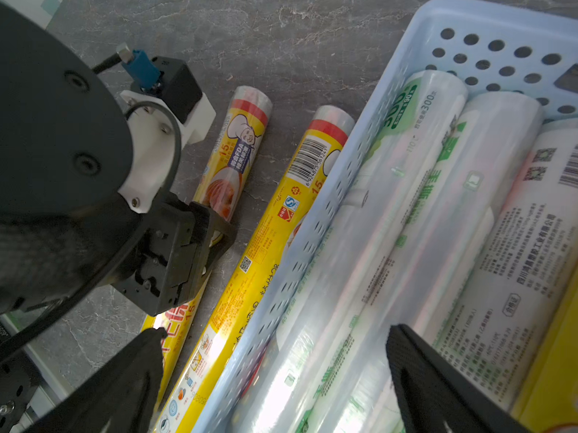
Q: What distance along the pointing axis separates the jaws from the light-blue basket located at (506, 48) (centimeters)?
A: 12.3 centimeters
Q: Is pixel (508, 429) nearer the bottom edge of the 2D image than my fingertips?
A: Yes
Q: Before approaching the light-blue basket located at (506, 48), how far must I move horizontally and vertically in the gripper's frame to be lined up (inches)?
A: Right 5.9 inches, up 4.0 inches
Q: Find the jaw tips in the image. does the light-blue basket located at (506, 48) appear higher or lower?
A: Higher
